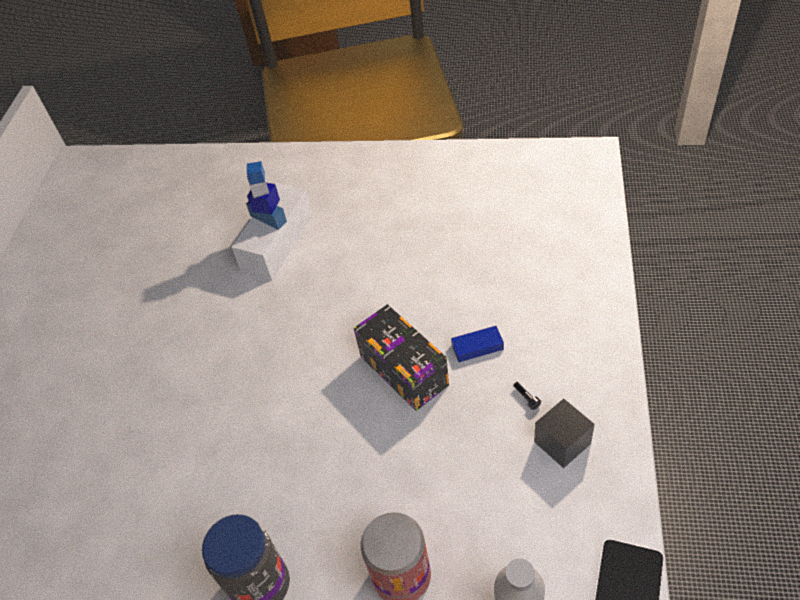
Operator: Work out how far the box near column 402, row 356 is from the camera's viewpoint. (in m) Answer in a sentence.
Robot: The distance between the lens and the box near column 402, row 356 is 1.11 metres.
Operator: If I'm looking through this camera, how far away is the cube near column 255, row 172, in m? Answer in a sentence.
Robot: From the lens, the cube near column 255, row 172 is about 1.22 metres away.
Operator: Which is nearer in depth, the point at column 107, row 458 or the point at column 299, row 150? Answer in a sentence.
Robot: Comparing how far the point at column 107, row 458 and the point at column 299, row 150 are from the camera, the nearer is the point at column 107, row 458.
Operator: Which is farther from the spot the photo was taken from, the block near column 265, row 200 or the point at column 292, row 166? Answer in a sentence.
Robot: Comparing how far the block near column 265, row 200 and the point at column 292, row 166 are from the camera, the farther is the point at column 292, row 166.
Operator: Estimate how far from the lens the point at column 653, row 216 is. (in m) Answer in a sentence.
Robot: The point at column 653, row 216 lies at roughly 2.17 metres from the camera.
